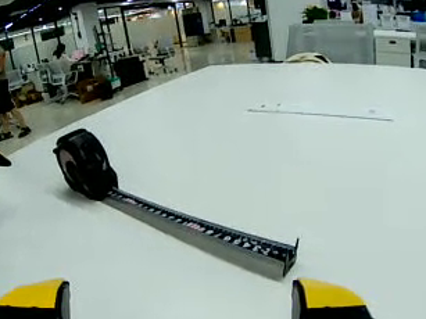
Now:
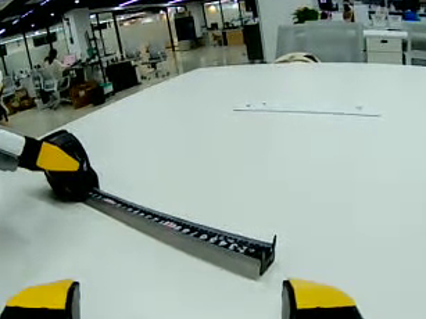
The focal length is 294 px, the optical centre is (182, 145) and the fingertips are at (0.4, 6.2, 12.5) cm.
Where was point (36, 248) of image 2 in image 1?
[55, 247]
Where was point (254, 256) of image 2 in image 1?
[278, 258]
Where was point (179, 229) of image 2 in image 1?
[203, 230]
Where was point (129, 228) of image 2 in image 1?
[151, 228]
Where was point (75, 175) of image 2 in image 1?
[94, 174]
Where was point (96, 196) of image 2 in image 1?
[116, 195]
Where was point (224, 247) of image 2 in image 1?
[247, 249]
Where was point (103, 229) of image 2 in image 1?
[124, 229]
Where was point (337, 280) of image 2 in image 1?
[354, 282]
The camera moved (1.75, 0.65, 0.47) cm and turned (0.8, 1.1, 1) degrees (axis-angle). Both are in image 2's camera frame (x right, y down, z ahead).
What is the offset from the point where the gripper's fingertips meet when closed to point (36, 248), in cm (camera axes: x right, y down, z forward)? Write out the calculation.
In image 1: (55, 247)
Lens distortion: too large to triangulate
Depth ~ 27.6 cm
Right of the camera ~ -15.7 cm
Down from the camera ~ 11.2 cm
From the fingertips = (right, down, depth) - fingertips = (-15.7, 11.2, 27.6) - (0.4, 6.2, 12.5) = (-16.1, 5.0, 15.1) cm
Between the fingers? no
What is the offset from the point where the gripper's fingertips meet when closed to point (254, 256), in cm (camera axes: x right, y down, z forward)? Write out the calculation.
In image 1: (278, 258)
Lens distortion: too large to triangulate
Depth ~ 20.4 cm
Right of the camera ~ 5.4 cm
Down from the camera ~ 8.3 cm
From the fingertips = (right, down, depth) - fingertips = (5.4, 8.3, 20.4) - (0.4, 6.2, 12.5) = (5.0, 2.1, 7.9) cm
Between the fingers? no
